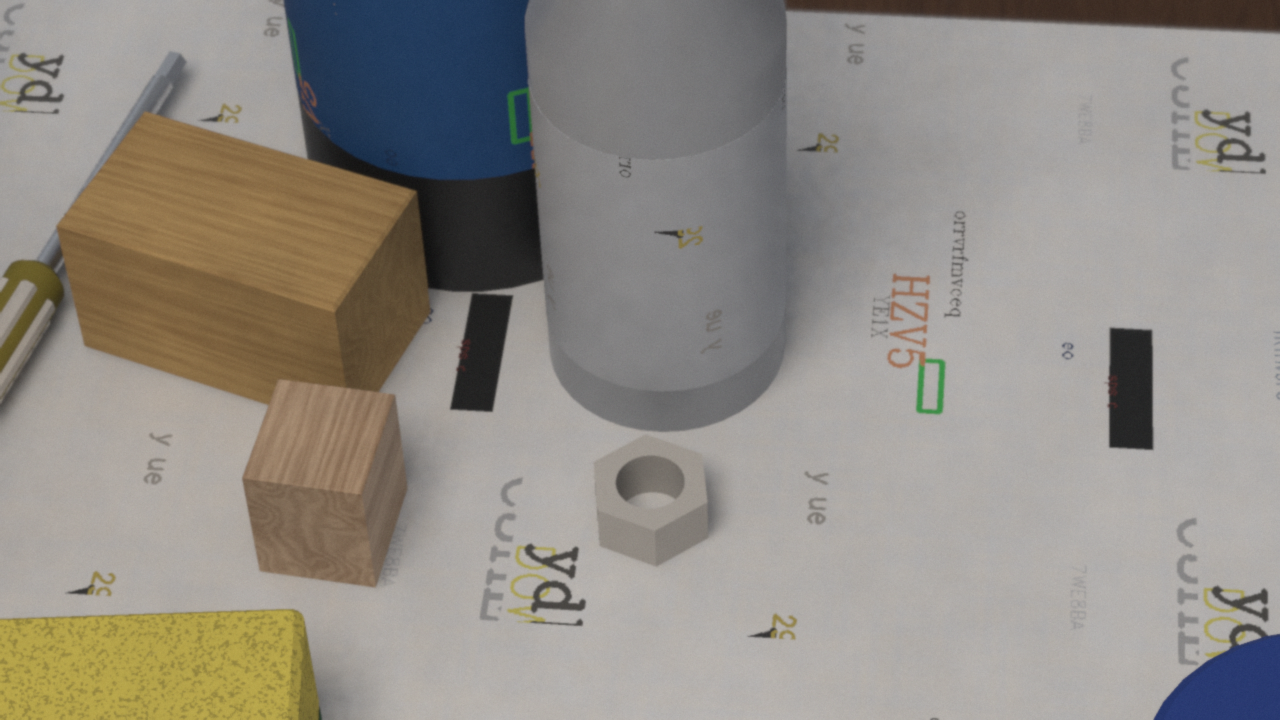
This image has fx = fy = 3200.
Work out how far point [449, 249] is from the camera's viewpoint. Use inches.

31.4 inches.

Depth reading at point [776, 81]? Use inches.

28.1 inches.

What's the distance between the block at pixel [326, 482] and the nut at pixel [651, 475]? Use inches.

3.2 inches.

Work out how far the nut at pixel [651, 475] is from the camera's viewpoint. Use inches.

29.9 inches.

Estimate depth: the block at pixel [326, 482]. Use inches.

28.5 inches.

